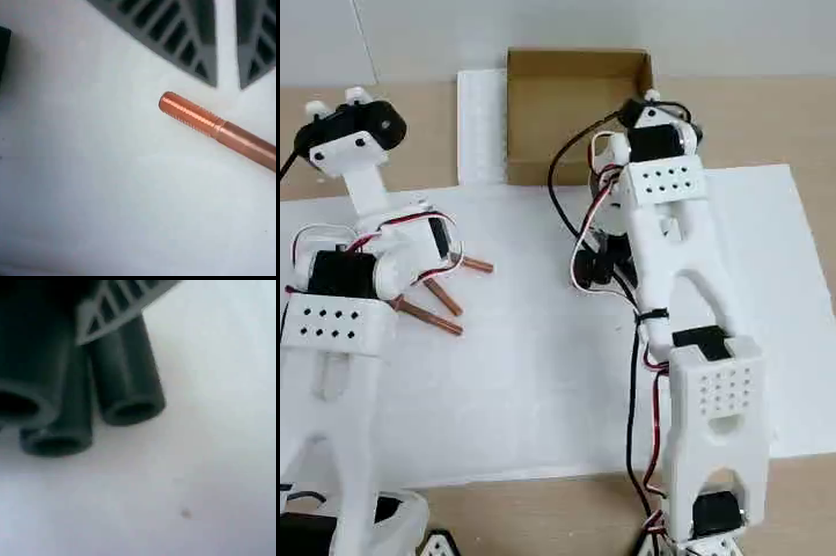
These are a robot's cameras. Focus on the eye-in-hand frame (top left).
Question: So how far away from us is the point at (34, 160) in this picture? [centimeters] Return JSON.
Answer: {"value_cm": 21.3}

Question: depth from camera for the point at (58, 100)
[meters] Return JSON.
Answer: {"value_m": 0.219}

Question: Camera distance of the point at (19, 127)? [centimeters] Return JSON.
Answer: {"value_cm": 21.4}

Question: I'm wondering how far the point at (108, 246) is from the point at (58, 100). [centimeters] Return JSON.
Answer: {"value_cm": 12.7}

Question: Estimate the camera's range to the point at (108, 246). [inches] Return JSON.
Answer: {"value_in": 8.4}

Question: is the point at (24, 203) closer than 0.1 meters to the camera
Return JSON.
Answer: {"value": false}

